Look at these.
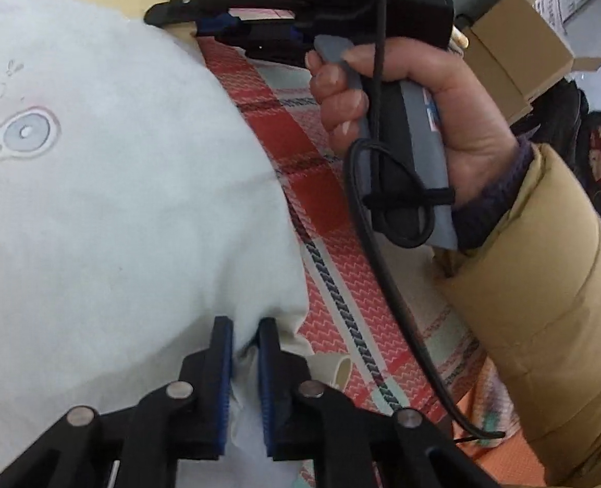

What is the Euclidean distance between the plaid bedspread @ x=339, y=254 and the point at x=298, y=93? Best guess: 0.13 meters.
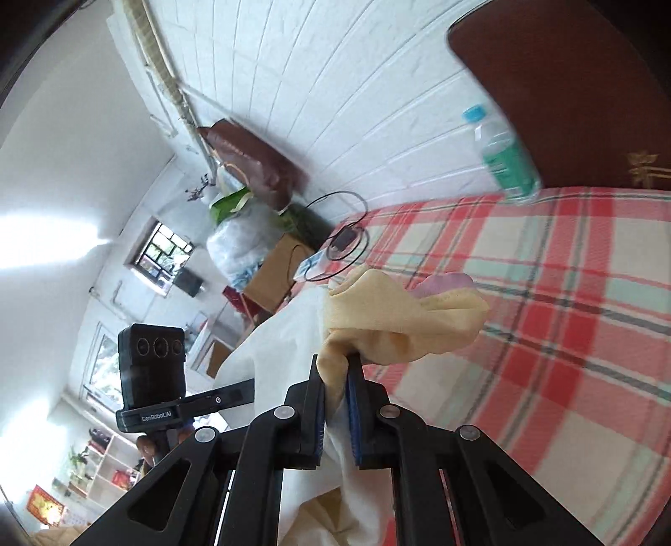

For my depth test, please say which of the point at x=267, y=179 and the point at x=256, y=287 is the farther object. Farther: the point at x=256, y=287
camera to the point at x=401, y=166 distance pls The camera is 0.51 meters from the point at x=401, y=166.
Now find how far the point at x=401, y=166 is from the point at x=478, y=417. Straight line: 0.50 meters.
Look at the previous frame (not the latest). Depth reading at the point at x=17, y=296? The point at x=17, y=296 sits about 0.09 meters away.
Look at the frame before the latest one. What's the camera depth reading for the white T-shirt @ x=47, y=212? Estimated at 0.10 meters.
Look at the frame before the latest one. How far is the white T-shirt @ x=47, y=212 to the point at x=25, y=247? 0.02 meters
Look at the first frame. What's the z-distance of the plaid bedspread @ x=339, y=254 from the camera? Somewhere near 0.20 meters.
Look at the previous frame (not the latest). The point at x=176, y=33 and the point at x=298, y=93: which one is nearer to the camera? The point at x=176, y=33 is in front.
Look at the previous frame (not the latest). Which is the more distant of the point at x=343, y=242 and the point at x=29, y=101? That's the point at x=343, y=242.
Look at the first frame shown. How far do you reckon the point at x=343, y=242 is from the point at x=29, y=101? Best guess: 0.20 meters.
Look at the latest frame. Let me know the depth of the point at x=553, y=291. 0.20 meters from the camera.
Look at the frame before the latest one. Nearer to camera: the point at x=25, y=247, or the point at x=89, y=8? The point at x=25, y=247 is closer.
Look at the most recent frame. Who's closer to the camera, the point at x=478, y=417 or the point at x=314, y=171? The point at x=478, y=417 sits closer.
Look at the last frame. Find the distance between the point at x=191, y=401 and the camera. Close to 0.15 meters.
